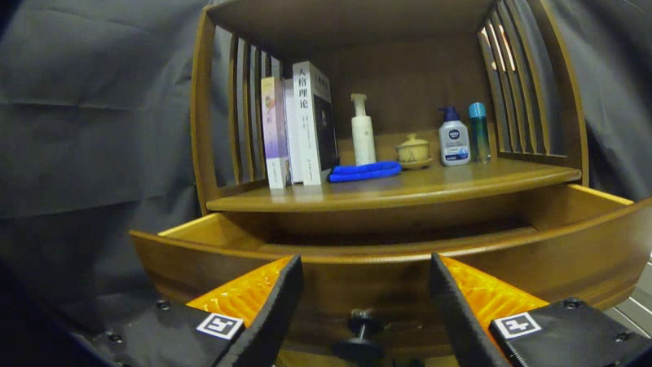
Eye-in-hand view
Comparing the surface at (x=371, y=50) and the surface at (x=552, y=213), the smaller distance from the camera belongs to the surface at (x=552, y=213).
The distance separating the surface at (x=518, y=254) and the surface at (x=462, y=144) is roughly 41.6 cm.
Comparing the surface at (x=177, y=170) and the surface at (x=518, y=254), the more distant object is the surface at (x=177, y=170).
